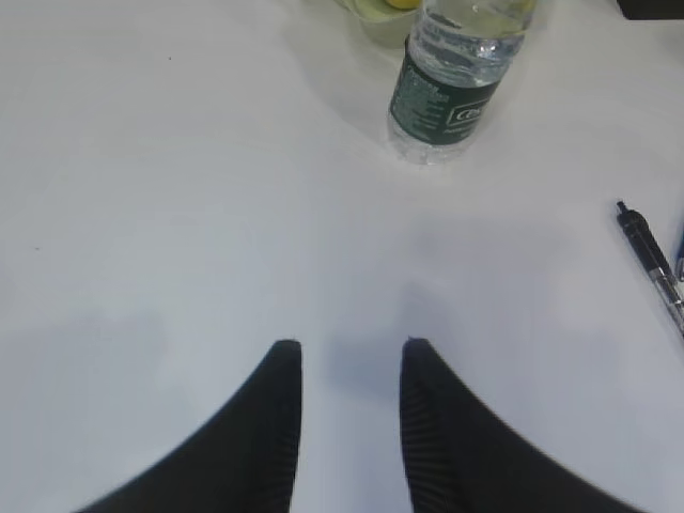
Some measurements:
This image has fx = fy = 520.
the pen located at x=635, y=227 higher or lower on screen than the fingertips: higher
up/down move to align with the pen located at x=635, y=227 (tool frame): down 2 in
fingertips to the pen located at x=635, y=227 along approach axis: 9 in
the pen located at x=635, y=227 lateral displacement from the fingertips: right 8 in
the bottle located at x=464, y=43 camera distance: 11 in
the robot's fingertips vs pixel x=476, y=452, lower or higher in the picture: higher
